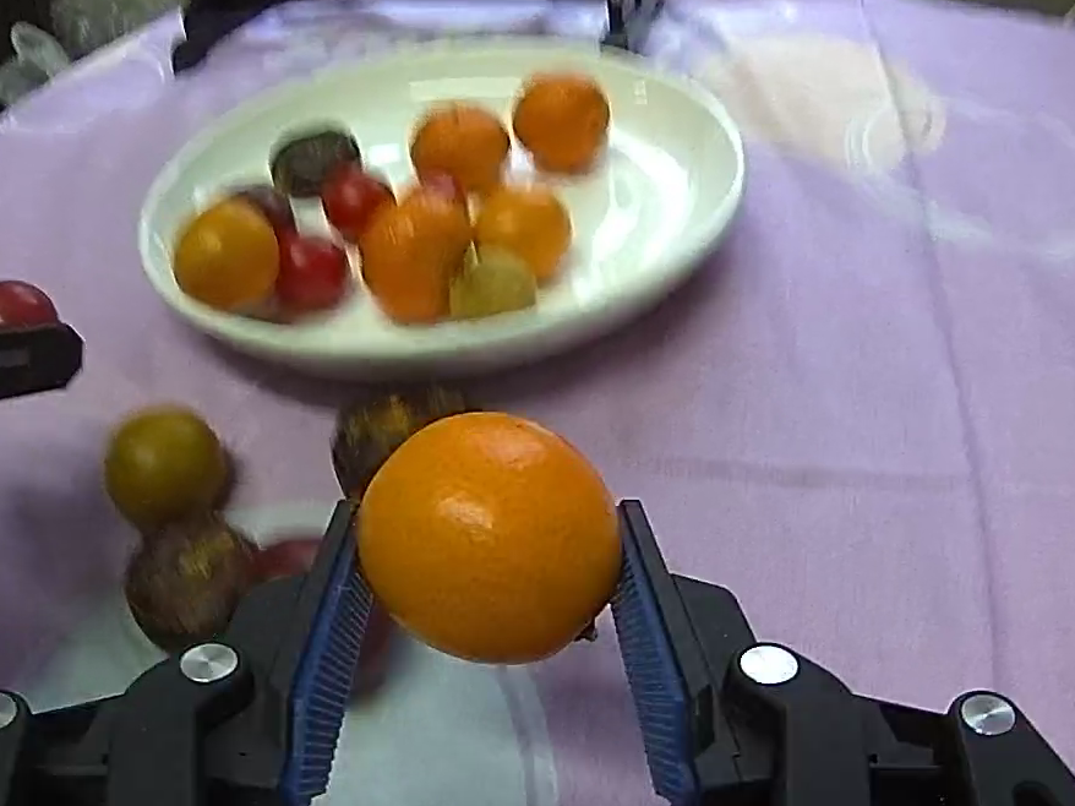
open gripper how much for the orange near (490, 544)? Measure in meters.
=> I'd estimate 0.037 meters.
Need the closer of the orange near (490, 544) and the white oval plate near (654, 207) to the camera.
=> The orange is closer.
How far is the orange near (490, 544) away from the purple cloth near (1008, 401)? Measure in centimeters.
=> I'd say 21.5 centimeters.
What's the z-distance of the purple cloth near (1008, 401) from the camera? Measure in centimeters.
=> Approximately 21.6 centimeters.
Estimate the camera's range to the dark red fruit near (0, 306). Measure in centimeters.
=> Approximately 17.9 centimeters.
